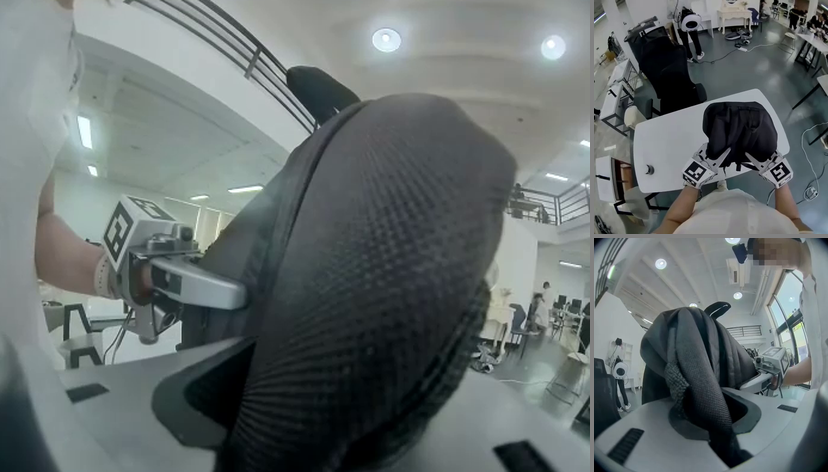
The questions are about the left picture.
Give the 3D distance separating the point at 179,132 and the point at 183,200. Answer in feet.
11.0 feet.
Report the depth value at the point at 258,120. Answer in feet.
5.3 feet.
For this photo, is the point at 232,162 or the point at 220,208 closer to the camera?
The point at 232,162.
